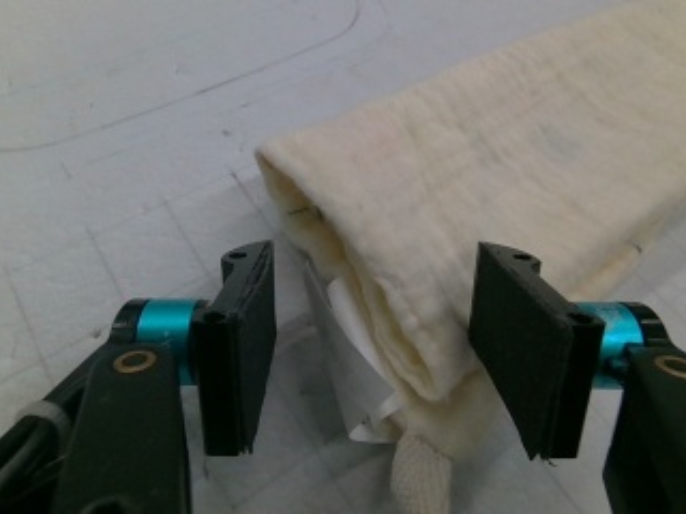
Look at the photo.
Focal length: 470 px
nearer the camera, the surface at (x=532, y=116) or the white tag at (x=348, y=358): The white tag at (x=348, y=358)
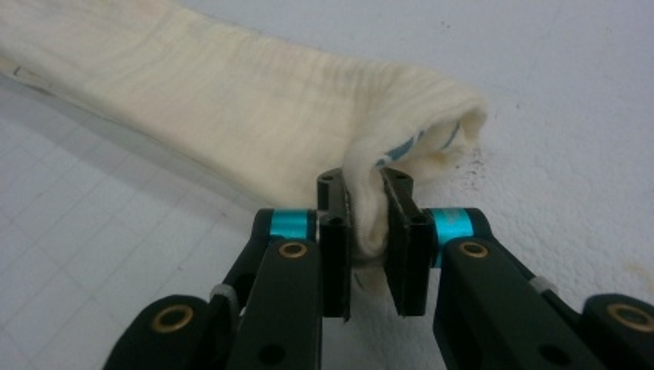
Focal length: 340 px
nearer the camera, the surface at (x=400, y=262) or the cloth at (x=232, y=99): The surface at (x=400, y=262)
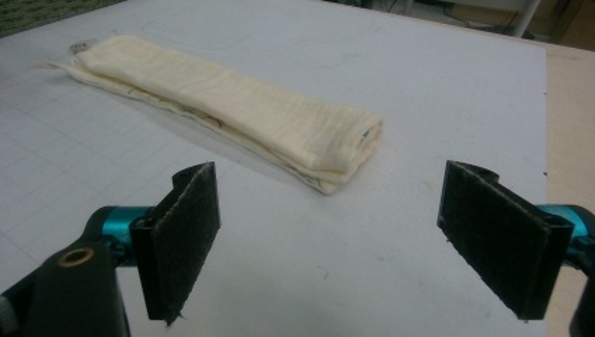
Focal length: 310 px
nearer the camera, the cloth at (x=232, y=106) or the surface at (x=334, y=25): The cloth at (x=232, y=106)
